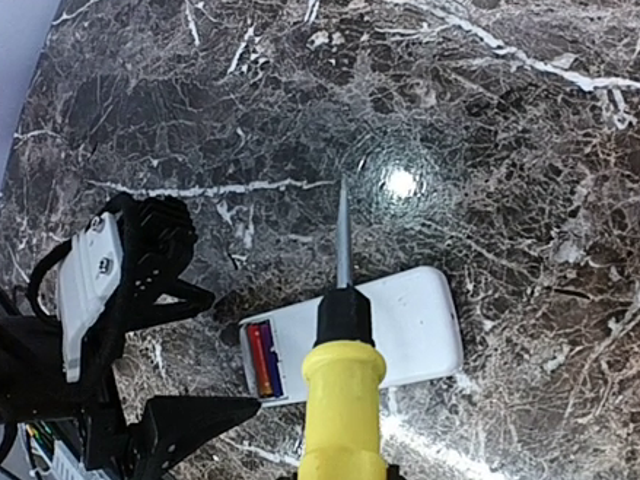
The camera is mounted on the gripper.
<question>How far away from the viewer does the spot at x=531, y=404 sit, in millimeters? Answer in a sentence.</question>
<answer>Seen from the camera, the spot at x=531, y=404 lies at a depth of 211 millimeters.</answer>
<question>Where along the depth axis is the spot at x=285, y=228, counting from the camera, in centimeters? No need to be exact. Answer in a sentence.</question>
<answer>The z-distance from the camera to the spot at x=285, y=228 is 30 centimeters.</answer>
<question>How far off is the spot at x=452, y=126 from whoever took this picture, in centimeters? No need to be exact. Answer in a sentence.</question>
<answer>The spot at x=452, y=126 lies at roughly 25 centimeters from the camera.</answer>
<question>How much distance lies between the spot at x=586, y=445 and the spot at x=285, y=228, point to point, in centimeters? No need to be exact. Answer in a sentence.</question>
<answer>The segment joining the spot at x=586, y=445 and the spot at x=285, y=228 has a length of 21 centimeters.</answer>
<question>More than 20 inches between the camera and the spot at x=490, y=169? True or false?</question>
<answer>False</answer>
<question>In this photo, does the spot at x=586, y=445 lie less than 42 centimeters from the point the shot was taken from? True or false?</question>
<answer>True</answer>
